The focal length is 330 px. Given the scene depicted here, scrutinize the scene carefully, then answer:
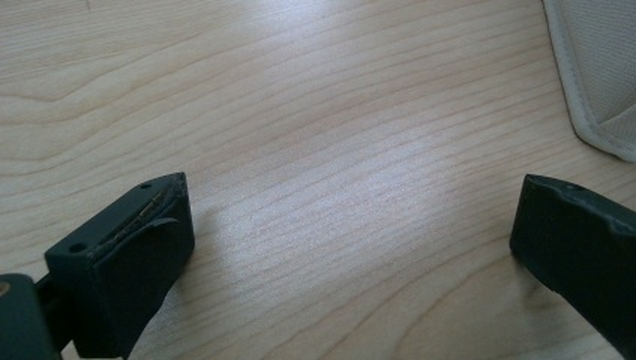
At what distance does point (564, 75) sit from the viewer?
118mm

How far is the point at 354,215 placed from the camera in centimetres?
9.9

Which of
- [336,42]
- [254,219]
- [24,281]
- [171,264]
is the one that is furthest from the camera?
[336,42]

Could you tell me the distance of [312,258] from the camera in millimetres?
94

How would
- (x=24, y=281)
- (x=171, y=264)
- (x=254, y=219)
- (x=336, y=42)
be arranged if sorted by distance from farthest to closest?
(x=336, y=42), (x=254, y=219), (x=171, y=264), (x=24, y=281)

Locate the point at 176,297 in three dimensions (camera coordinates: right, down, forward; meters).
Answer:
(-0.039, 0.033, 0.090)

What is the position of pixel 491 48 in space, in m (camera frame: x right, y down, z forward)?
(0.068, -0.051, 0.126)

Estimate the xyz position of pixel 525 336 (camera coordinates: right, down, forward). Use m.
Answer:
(0.055, 0.041, 0.085)

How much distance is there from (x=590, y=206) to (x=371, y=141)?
0.06m

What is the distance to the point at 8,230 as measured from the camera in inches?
3.85

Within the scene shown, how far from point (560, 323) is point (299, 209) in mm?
78

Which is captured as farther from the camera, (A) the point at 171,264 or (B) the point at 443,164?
(B) the point at 443,164

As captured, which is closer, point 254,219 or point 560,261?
point 560,261

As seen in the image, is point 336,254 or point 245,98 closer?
point 336,254

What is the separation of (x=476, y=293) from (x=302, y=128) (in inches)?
2.87

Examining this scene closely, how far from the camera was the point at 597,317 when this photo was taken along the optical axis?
6.2 cm

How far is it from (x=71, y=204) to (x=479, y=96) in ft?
0.46

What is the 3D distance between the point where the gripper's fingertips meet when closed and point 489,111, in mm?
57

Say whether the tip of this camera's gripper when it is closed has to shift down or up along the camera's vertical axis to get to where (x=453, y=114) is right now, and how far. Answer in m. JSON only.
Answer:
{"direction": "up", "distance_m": 0.025}

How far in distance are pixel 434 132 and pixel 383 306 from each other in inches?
2.34

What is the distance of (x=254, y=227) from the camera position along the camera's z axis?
9.8 centimetres

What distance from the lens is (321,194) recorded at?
10.2 centimetres

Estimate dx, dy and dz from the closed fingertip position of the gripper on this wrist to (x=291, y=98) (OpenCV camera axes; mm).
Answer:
(-19, -31, 5)

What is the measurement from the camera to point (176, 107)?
0.12m

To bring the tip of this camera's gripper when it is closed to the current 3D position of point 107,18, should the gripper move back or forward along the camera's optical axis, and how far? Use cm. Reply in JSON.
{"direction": "forward", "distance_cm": 2.3}

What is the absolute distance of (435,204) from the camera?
0.329ft

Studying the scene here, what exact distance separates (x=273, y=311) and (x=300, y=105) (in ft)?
0.22
